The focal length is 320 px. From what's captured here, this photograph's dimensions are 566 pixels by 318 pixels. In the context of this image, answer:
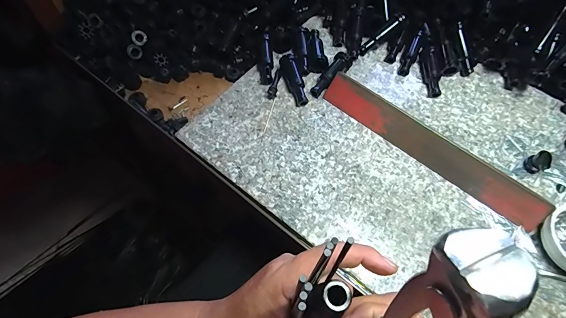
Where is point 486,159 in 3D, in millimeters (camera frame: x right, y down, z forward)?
(234, 0, 373)

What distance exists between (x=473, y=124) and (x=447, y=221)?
14.0 cm

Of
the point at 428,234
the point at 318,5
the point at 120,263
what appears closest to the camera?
the point at 428,234

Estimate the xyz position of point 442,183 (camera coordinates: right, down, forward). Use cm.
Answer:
(17.4, 2.6, 35.3)

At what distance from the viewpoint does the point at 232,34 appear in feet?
1.43

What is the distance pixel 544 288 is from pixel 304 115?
11.61 inches

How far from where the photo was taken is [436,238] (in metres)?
0.32

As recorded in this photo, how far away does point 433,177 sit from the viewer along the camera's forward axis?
35.6 centimetres

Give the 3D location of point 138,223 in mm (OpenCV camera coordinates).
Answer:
(-467, 207, 1045)

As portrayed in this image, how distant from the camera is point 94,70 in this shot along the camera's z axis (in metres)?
0.41

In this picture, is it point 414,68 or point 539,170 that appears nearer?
point 539,170

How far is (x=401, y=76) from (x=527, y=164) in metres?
0.18

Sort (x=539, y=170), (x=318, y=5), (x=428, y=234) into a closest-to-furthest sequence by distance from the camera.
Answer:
(x=428, y=234), (x=539, y=170), (x=318, y=5)

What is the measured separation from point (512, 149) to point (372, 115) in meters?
0.17

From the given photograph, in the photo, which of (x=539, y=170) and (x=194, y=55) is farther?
(x=194, y=55)

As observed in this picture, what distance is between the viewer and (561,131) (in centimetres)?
39.9

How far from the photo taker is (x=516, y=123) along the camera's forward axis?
0.40 m

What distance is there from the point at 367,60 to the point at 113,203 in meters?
1.02

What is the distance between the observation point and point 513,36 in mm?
435

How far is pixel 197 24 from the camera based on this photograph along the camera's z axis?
0.44 metres

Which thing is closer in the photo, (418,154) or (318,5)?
(418,154)

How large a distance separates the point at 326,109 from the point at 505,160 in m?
0.21

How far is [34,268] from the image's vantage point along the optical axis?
1.05 m
